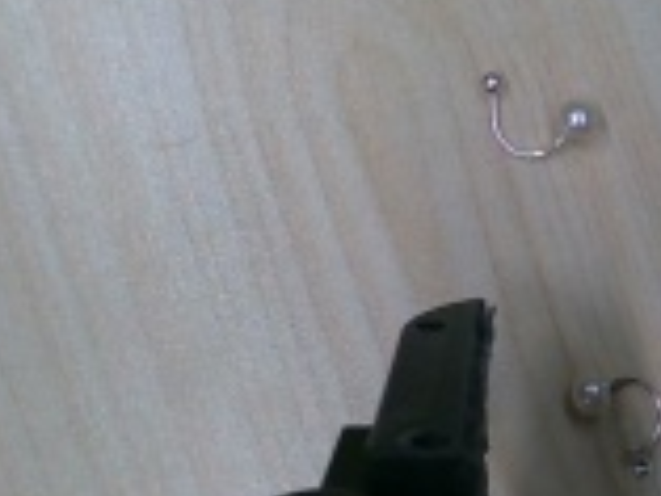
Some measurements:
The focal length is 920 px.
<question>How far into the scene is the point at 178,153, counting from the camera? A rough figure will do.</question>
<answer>0.13 m</answer>
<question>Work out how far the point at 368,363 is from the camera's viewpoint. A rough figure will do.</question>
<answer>0.12 m</answer>
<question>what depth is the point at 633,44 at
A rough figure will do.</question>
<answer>0.12 m</answer>
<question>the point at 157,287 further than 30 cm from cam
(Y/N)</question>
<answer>N</answer>
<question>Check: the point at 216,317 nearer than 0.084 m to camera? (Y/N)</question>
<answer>N</answer>
